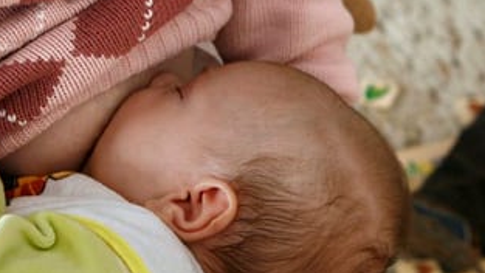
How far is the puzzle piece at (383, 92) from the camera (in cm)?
164.3
